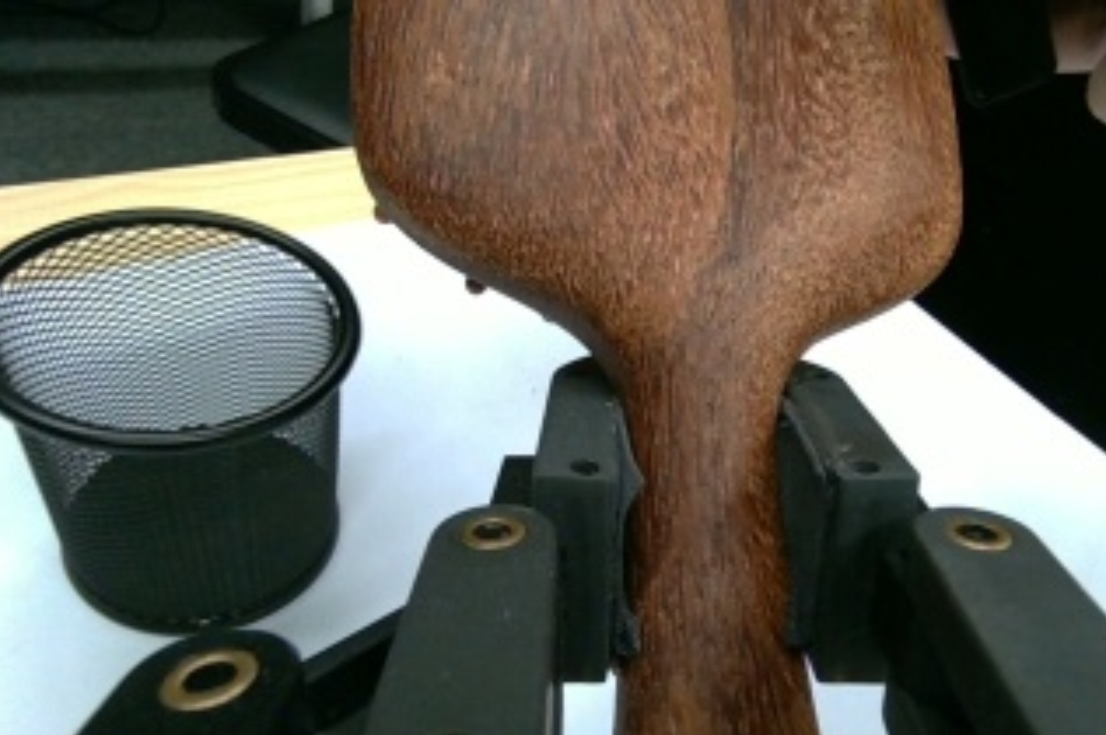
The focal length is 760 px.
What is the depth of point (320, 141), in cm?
84.8
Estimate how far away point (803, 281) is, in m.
0.09
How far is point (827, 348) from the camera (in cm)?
45.2
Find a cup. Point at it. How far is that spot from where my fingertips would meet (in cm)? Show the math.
Where the fingertips would meet: at (708, 433), depth: about 11.2 cm
Cup: at (152, 327), depth: about 22.4 cm
Ahead = object depth - fingertip depth = 22.4 - 11.2 = 11.2 cm
Right of the fingertips: about -15.5 cm
Down from the fingertips: about -3.0 cm
Distance = sqrt(ahead^2 + right^2 + down^2) = sqrt(11.2^2 + (-15.5)^2 + (-3.0)^2) = 19.4 cm
